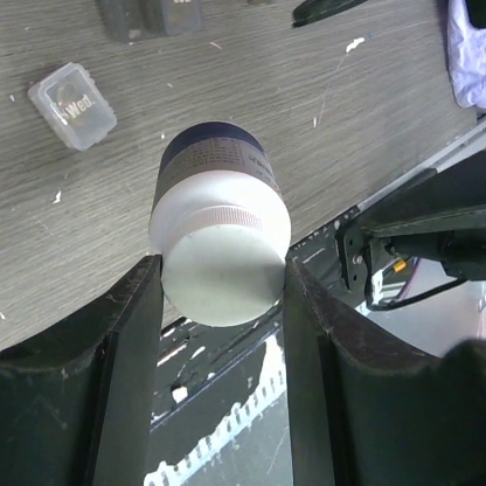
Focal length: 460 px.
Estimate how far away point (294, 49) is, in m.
0.371
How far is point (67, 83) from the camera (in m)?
0.231
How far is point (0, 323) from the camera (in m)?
0.090
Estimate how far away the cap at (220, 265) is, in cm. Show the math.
Actual size ≈ 3.6 cm
Edges: (164, 265), (284, 265)
Size in pixels = 284 - 164 = 120 px
Distance = focal length · actual size / size in pixels = 460 · 3.6 / 120 = 13.8 cm
